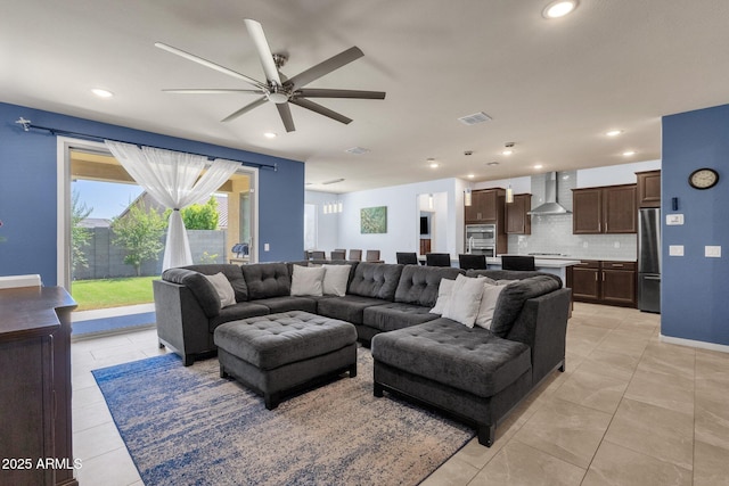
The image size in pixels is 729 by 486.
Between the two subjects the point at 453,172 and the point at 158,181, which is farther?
the point at 453,172

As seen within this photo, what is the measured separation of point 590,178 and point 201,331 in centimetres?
734

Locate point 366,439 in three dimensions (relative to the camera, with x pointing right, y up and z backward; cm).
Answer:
(1, -118, -202)

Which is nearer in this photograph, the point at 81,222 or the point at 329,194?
the point at 81,222

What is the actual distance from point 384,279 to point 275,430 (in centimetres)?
236

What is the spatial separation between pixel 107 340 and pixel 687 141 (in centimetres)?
713

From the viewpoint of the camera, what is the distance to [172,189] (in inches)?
182

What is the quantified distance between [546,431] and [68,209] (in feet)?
16.8

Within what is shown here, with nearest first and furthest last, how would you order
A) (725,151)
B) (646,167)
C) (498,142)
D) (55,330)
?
(55,330) < (725,151) < (498,142) < (646,167)

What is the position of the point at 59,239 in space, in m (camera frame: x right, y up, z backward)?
(-3.42, 0.04, -3.79)

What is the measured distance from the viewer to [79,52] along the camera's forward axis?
255 cm

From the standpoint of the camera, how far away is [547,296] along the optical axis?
2578mm

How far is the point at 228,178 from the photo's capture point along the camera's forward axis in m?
5.20

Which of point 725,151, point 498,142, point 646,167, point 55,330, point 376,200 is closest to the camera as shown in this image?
point 55,330

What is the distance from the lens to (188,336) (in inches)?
127

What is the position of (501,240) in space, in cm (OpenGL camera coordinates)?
(313, 5, -769)

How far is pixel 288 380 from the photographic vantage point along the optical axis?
2.48 meters

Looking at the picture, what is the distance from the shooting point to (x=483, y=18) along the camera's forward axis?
2.14 meters

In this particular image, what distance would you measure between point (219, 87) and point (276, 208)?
8.84 ft

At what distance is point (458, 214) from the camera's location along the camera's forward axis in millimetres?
7824

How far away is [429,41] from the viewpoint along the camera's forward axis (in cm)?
240

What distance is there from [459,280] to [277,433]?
1.93 metres

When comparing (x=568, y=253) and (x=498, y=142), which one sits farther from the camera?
(x=568, y=253)
